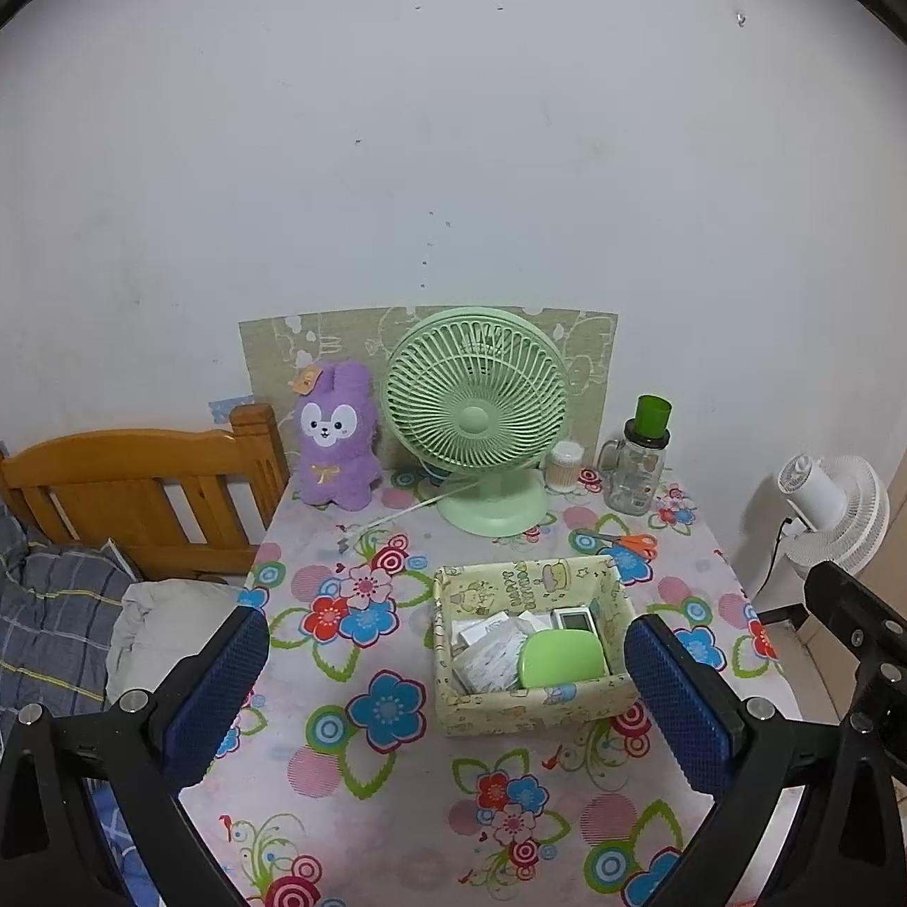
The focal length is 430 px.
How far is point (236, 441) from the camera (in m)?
0.67
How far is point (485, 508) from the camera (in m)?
0.64
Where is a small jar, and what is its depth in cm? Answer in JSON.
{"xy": [563, 465], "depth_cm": 66.3}
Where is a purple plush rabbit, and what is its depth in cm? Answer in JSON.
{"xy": [335, 437], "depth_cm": 61.3}
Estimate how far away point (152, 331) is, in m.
0.58
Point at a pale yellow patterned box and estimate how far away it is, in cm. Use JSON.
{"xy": [534, 702], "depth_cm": 32.0}
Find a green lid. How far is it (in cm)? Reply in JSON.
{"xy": [651, 416], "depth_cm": 54.7}
